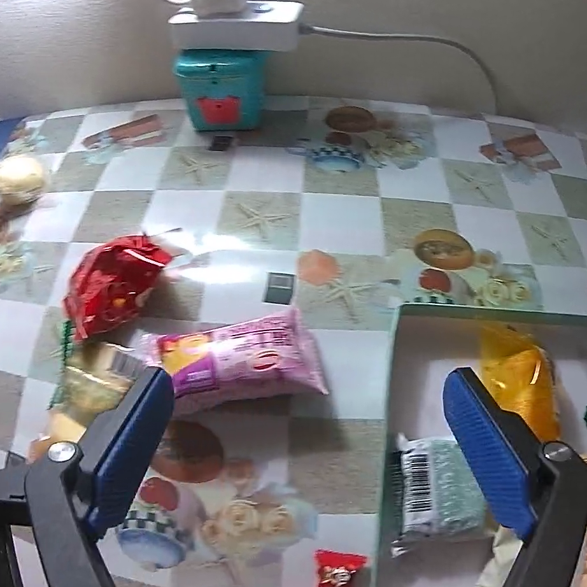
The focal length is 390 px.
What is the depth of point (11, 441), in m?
0.200
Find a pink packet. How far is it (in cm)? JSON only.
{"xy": [244, 359], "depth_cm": 20.9}
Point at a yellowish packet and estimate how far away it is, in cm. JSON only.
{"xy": [98, 384], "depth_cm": 21.3}
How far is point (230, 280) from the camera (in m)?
0.279
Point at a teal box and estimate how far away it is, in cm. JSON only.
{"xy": [222, 91], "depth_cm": 32.2}
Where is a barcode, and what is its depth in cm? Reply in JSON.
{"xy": [416, 482], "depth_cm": 18.0}
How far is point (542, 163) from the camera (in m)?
0.360
